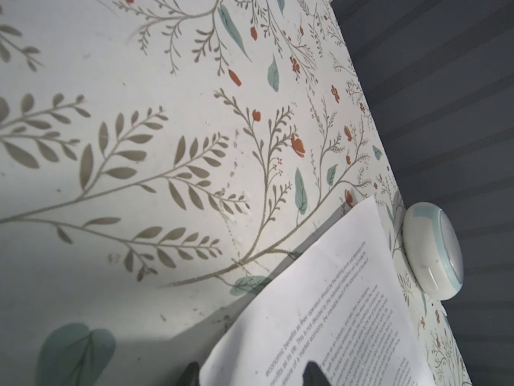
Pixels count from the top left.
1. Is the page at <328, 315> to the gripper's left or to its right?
right
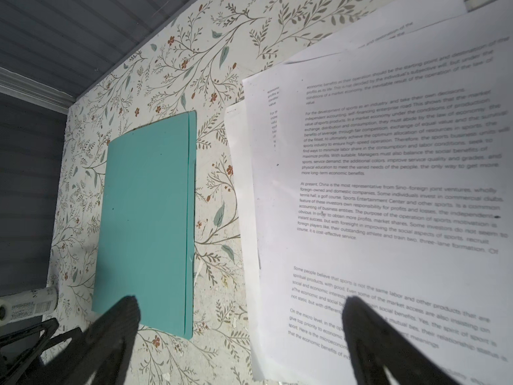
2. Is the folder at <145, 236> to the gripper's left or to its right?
left
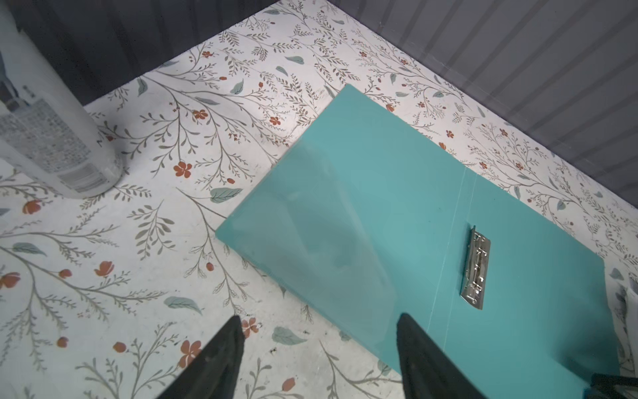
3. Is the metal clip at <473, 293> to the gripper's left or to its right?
right
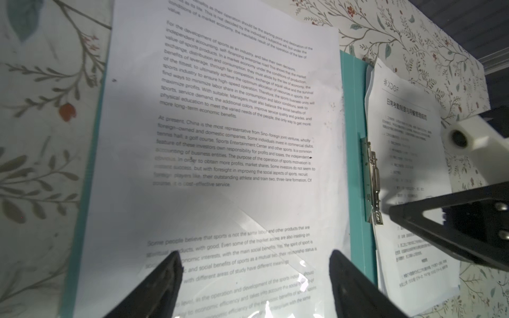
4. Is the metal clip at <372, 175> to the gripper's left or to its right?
right
